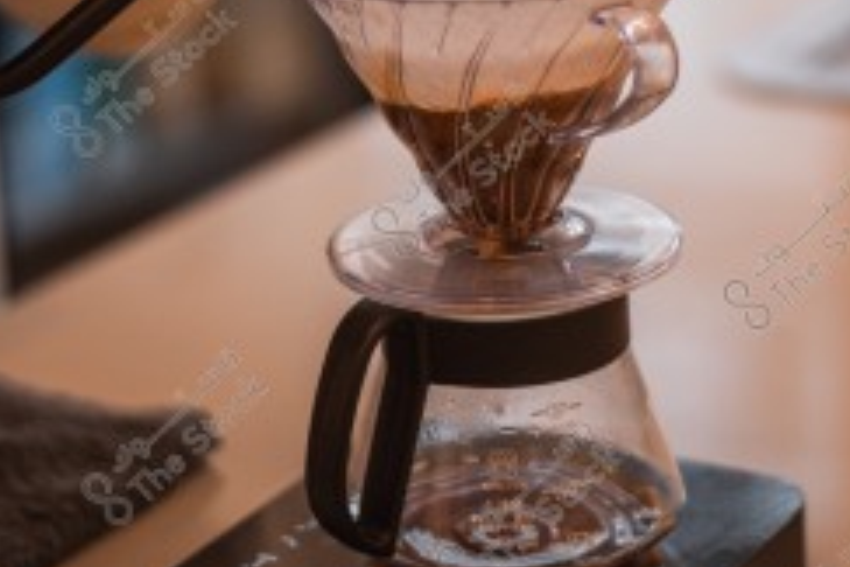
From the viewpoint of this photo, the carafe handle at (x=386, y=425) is 119 cm away.
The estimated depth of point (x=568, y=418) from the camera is 123 cm.
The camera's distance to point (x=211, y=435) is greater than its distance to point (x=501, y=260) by 20 cm.
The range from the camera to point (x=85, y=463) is 138 cm.
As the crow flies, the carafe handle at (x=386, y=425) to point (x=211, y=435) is 23 cm.
